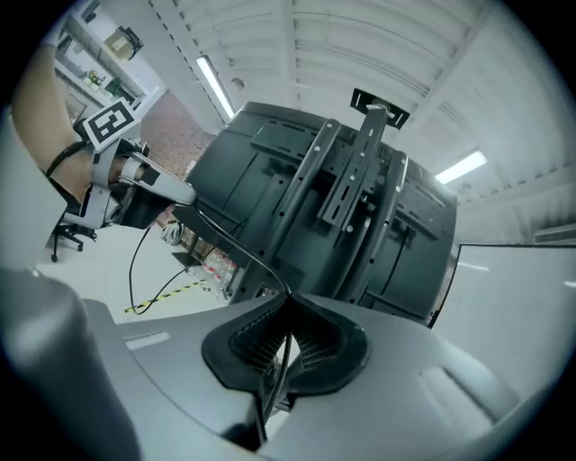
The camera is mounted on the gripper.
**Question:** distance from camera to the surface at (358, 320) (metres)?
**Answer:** It's 0.06 metres away.

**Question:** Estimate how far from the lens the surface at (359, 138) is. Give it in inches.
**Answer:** I'd say 14 inches.

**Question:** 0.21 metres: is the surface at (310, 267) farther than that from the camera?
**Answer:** yep

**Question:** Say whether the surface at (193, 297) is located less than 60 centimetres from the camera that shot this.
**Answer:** nope

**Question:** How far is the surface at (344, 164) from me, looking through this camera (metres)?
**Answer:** Approximately 0.34 metres.

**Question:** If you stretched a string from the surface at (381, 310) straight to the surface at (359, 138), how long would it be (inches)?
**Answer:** approx 21 inches

